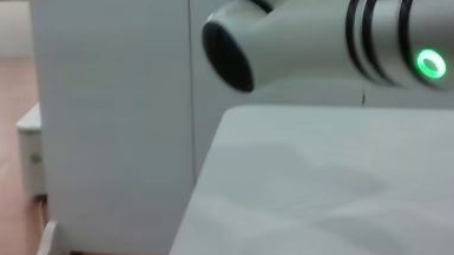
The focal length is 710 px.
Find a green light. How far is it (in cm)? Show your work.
Pixel: (432, 63)
Endpoints: (419, 53), (443, 76)
Size in pixels = sqrt((443 - 419)^2 + (76 - 53)^2) = 33 px
True size: about 1.4 cm
Depth = focal length * true size / size in pixels = 710 * 1.4 / 33 = 30.1 cm
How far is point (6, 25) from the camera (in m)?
4.05
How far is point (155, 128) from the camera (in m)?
1.59
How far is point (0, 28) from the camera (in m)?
3.97
